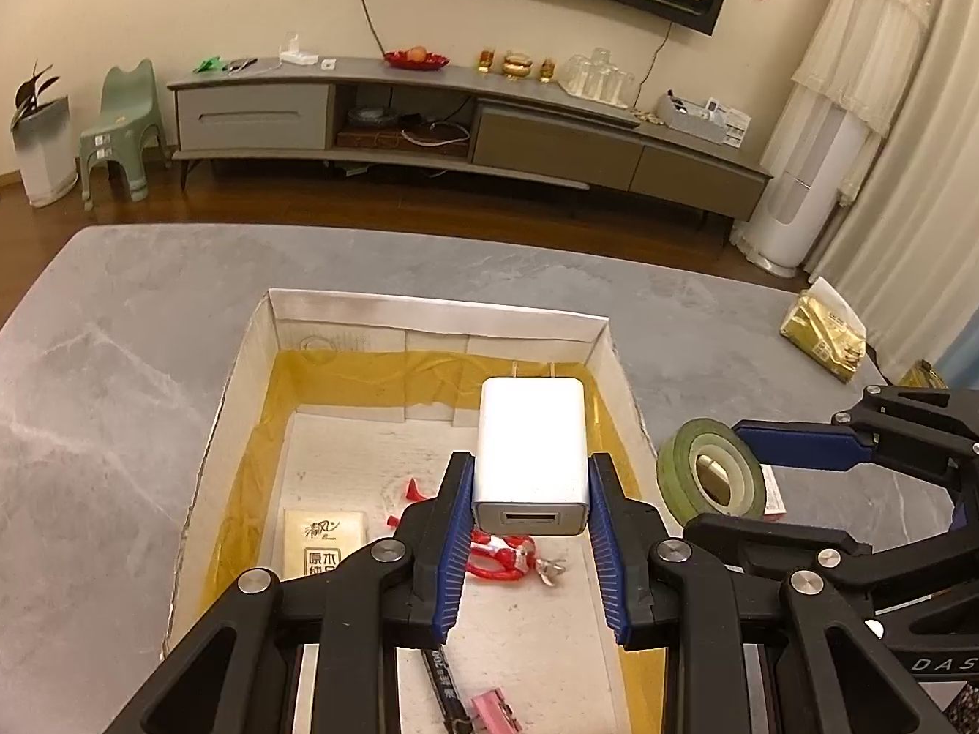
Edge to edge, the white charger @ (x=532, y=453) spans 1.2 inches.
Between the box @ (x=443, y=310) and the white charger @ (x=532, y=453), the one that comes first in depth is the white charger.
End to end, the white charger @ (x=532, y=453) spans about 1.8 inches.
